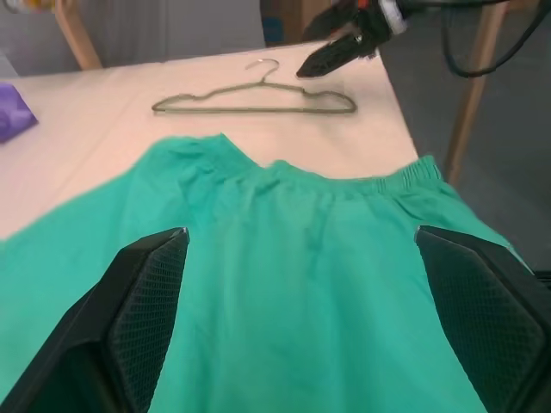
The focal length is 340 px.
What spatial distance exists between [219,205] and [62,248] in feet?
0.449

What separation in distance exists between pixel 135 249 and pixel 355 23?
34.6cm

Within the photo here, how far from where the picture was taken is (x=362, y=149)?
0.364m

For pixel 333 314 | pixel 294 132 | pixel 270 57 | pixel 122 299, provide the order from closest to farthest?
pixel 122 299 < pixel 333 314 < pixel 294 132 < pixel 270 57

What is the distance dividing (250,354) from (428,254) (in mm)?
135

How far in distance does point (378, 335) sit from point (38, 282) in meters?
0.252

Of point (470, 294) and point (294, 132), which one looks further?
point (294, 132)

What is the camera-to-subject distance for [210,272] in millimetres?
246

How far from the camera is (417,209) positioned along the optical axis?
0.898 feet

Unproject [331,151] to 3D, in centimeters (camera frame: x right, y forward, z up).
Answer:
(5.8, 36.7, 6.3)

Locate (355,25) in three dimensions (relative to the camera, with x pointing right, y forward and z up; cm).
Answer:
(7.9, 34.2, 18.7)

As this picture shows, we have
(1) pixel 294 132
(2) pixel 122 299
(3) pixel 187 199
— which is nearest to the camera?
(2) pixel 122 299

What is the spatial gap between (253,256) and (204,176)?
4.58 inches

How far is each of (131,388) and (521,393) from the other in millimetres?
74

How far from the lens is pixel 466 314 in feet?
0.260

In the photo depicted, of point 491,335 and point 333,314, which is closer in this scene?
point 491,335

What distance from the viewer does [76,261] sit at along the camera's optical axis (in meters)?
0.275

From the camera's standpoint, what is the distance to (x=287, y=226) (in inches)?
10.42

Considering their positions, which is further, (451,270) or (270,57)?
(270,57)

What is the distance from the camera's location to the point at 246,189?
0.308m

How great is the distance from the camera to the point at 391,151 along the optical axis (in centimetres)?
35.7

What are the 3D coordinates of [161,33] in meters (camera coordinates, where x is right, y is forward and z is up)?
(-0.276, 0.804, 0.419)

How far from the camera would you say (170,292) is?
0.088 m
